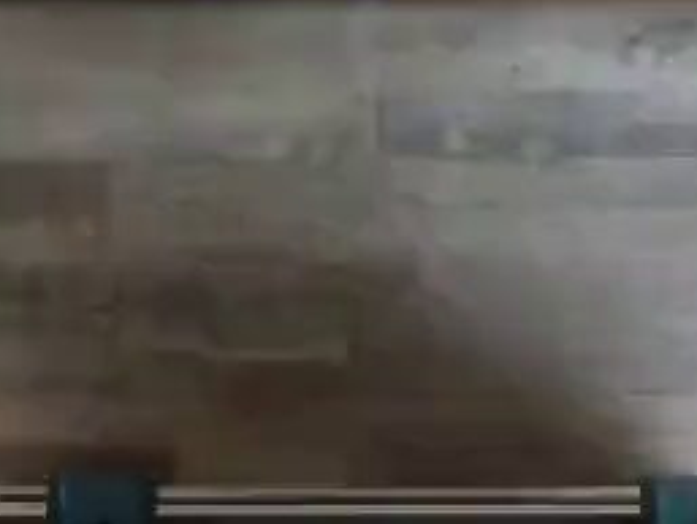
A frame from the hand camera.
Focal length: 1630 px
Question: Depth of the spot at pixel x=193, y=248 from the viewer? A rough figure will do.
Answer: 101 centimetres

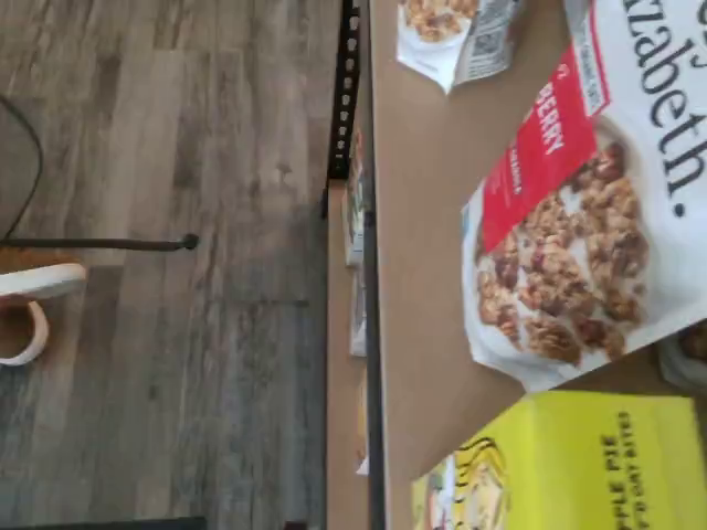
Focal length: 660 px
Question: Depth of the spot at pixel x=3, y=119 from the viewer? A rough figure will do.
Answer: 128 centimetres

